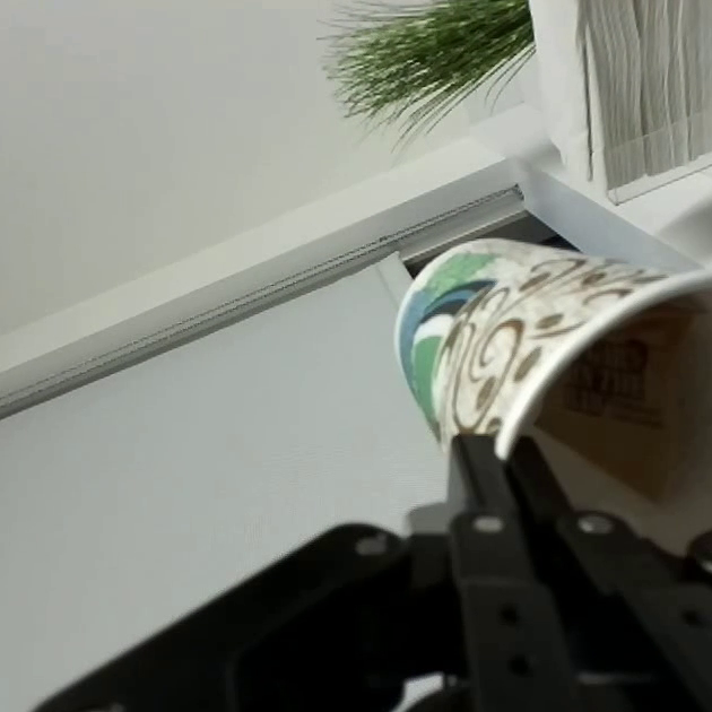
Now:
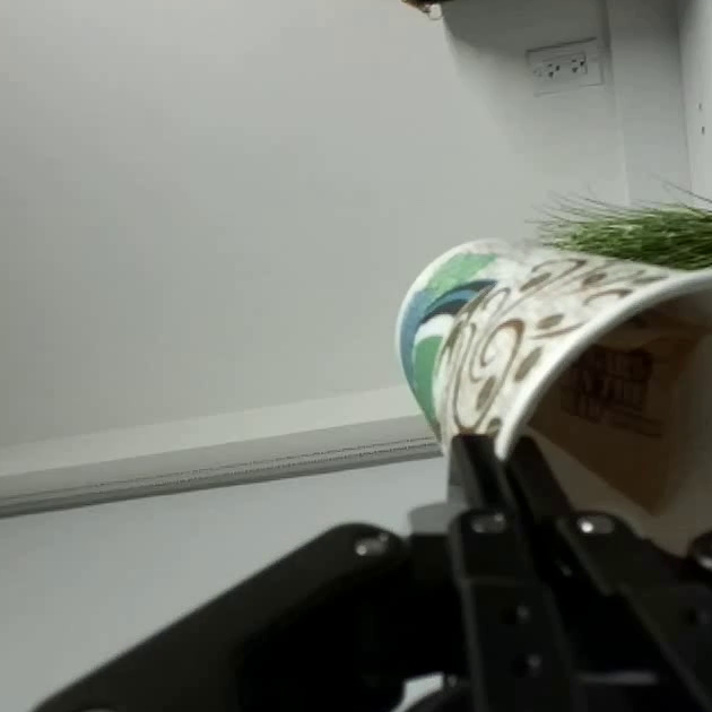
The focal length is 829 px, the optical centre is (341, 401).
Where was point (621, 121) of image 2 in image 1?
out of view
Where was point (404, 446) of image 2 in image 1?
[262, 296]
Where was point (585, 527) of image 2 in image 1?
on the gripper
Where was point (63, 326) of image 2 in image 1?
out of view
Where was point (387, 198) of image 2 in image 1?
[177, 36]
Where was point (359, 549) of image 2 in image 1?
on the gripper
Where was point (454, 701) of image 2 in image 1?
on the gripper
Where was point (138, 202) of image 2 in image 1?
out of view
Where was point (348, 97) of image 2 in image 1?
out of view
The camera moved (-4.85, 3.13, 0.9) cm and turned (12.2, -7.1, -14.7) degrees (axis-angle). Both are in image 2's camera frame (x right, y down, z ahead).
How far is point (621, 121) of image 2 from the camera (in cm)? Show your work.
Match in image 1: out of view, so can't triangulate
Depth ≈ 130.5 cm
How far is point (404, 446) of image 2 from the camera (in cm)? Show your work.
Match in image 1: (262, 296)
Lens distortion: small
Corrected for the turn = (262, 296) rotated by (-12.2, 7.1, 14.7) degrees = (371, 468)
Shift in x = 371 − 404 = -33 px
Pixels from centre = 371 − 341 = 30 px
Depth = (focal length × move right − pixels from centre × move ahead) ÷ shift = (829 × (-4.85) − 30 × 0.9) ÷ (-33) = (-4020.65 − 27) ÷ (-33) = -4047.65 ÷ (-33) = 122.7 cm
